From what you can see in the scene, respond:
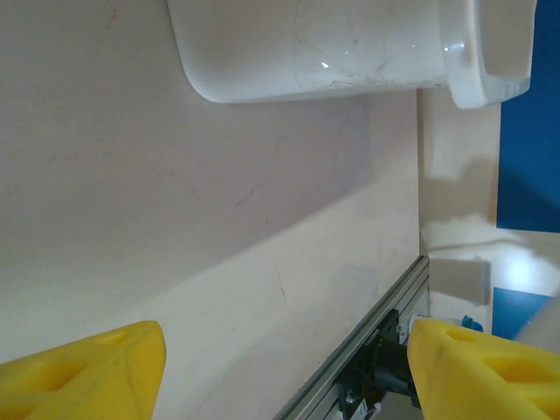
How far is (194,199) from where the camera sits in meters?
0.247

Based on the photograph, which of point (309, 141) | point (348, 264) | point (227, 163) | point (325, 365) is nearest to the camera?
point (227, 163)

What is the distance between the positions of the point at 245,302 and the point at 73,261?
14.6 cm

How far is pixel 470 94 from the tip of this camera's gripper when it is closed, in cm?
10.9

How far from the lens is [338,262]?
0.420 metres

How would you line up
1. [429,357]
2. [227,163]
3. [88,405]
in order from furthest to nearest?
[227,163], [429,357], [88,405]

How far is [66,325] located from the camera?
7.24 inches

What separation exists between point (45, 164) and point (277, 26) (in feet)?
0.457

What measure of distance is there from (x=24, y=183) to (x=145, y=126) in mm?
74

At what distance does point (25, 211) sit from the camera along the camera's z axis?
16.7 cm

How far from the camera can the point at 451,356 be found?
0.072 metres

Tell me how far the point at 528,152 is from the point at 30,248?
72.3 cm

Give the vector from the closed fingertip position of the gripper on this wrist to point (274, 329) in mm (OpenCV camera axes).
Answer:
(-7, 80, 235)

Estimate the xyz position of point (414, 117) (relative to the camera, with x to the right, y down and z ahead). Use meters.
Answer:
(0.239, -0.164, 0.613)

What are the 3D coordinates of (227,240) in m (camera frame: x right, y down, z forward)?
(-0.042, 0.024, 0.274)

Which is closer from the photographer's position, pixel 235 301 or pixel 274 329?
pixel 235 301

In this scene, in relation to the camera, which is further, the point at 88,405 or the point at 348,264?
the point at 348,264

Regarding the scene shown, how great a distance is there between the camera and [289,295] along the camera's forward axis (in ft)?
1.130

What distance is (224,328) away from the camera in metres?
0.277

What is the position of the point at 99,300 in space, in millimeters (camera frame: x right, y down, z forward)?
(-105, 53, 197)

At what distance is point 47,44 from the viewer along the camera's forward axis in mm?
170

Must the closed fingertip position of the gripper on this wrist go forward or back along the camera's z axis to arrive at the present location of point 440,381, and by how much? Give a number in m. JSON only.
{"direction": "back", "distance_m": 0.017}

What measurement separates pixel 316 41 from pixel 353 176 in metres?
0.282

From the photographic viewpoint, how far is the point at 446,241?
723mm

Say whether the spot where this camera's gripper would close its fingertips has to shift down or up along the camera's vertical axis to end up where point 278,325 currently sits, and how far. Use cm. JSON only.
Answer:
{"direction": "down", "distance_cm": 7.8}

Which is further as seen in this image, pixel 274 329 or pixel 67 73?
pixel 274 329

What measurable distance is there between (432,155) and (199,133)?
584 mm
